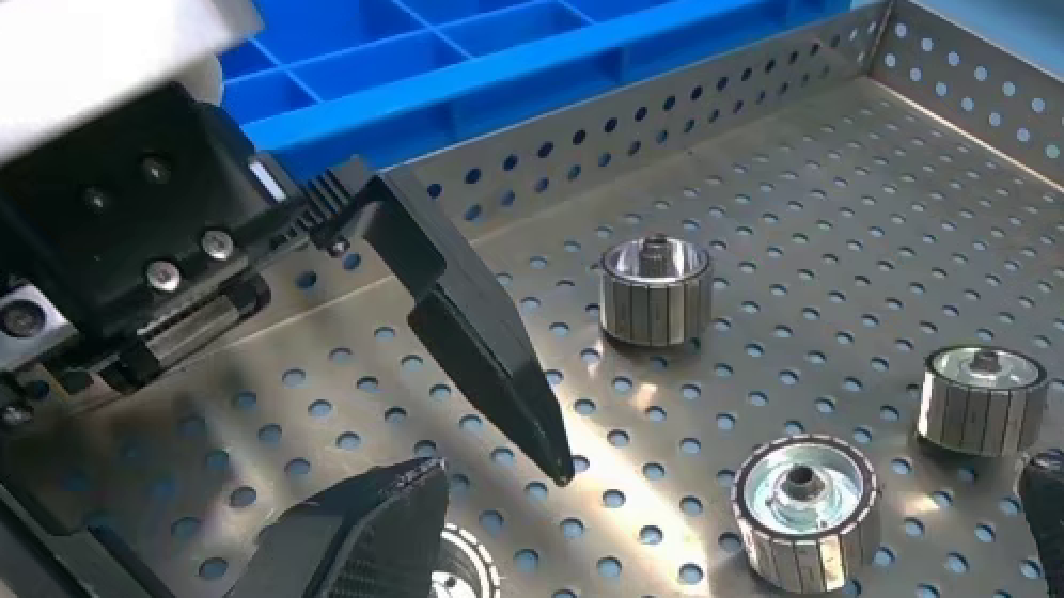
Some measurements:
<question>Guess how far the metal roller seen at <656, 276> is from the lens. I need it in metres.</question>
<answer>It's about 0.282 metres away.</answer>
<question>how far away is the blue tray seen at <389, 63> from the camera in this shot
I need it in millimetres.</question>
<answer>It's 337 millimetres away.</answer>
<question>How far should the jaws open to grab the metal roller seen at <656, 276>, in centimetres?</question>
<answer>3.6 centimetres, roughly.</answer>
